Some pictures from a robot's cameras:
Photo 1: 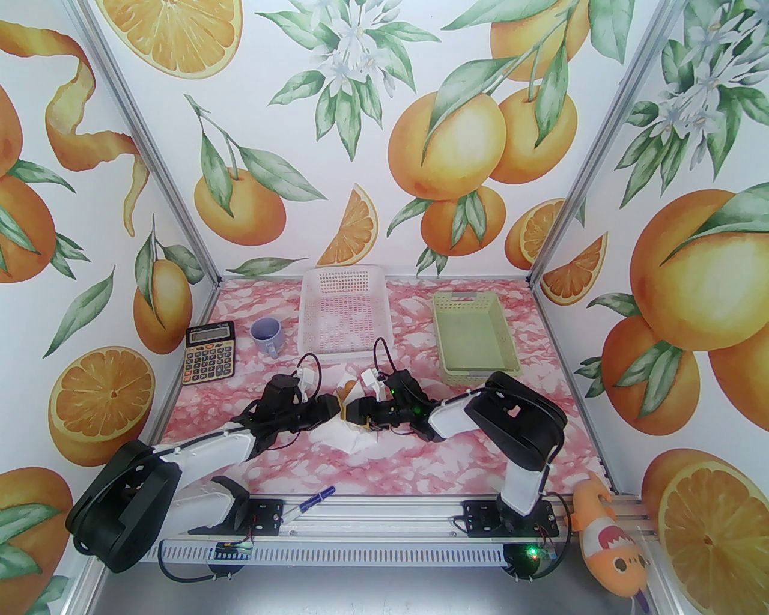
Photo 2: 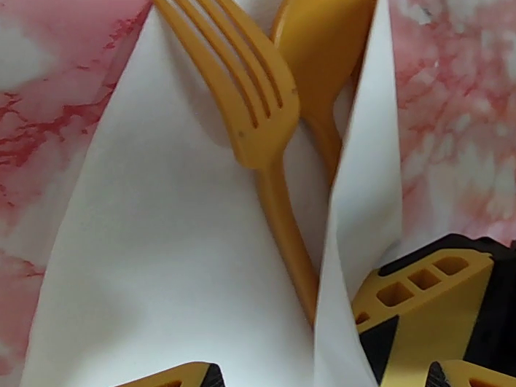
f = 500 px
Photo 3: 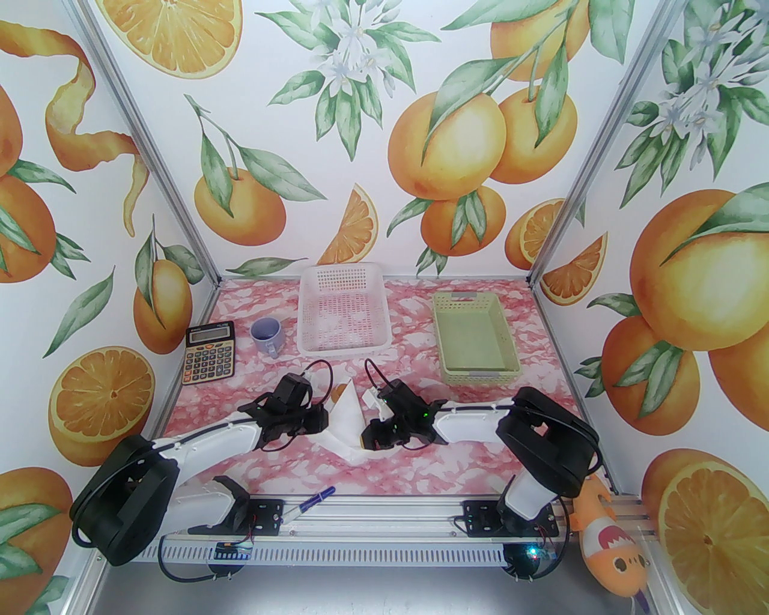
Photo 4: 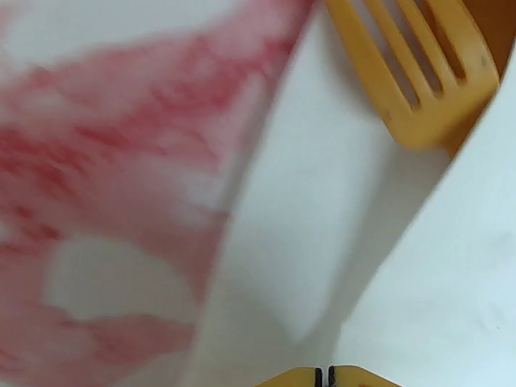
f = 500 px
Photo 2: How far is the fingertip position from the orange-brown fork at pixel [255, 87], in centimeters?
6.4
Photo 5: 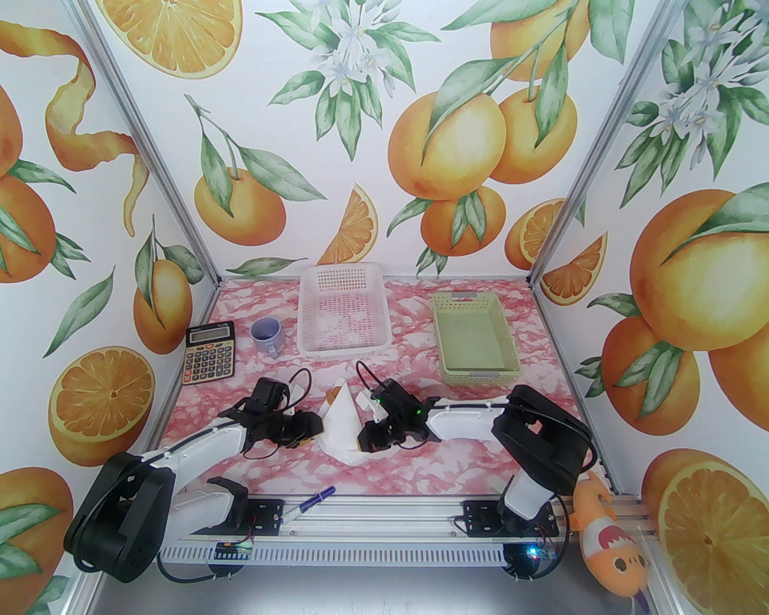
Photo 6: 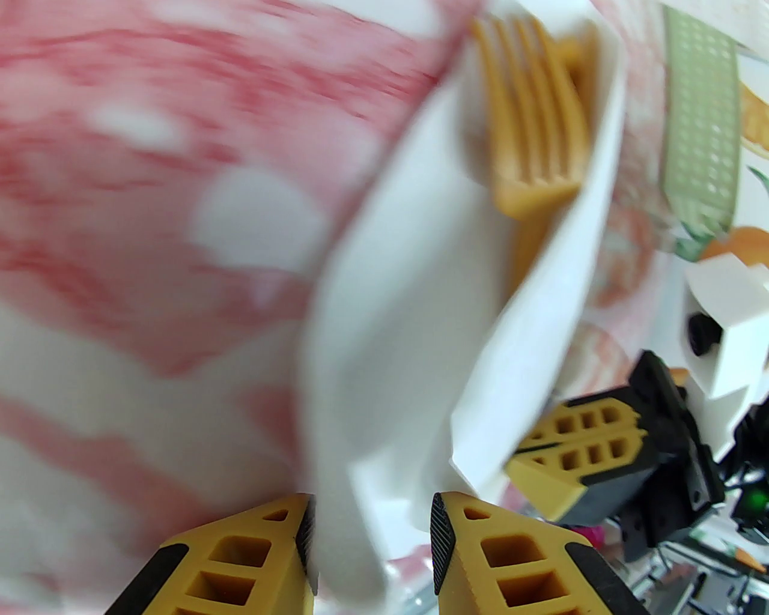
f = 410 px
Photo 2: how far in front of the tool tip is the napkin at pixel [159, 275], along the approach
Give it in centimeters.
2.3
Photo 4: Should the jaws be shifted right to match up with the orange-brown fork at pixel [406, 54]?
Yes
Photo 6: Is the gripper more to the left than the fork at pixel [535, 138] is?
Yes
